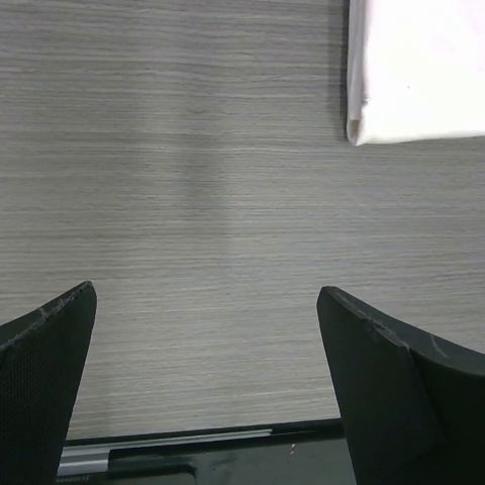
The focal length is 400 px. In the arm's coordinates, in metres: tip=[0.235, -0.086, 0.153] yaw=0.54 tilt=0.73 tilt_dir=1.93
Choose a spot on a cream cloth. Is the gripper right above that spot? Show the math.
Cream cloth: pixel (442, 68)
Where the gripper would land: (181, 239)
Gap right in the picture ≈ 0.175 m
Gap up in the picture ≈ 0.118 m
Picture right, in the arm's axes = (cos(yaw), sin(yaw)) = (cos(0.54), sin(0.54)) = (0.858, 0.514)
Picture up, in the arm's axes = (-sin(yaw), cos(yaw)) = (-0.514, 0.858)
Move = gap right * picture right + gap up * picture up = 0.175 * (0.858, 0.514) + 0.118 * (-0.514, 0.858) = (0.089, 0.191) m
Goal = tip + move = (0.235, -0.086) + (0.089, 0.191) = (0.324, 0.105) m
Length of the move = sqrt(0.089^2 + 0.191^2) = 0.211 m
Lined up (within 0.02 m)? 0.211 >= 0.02, so no
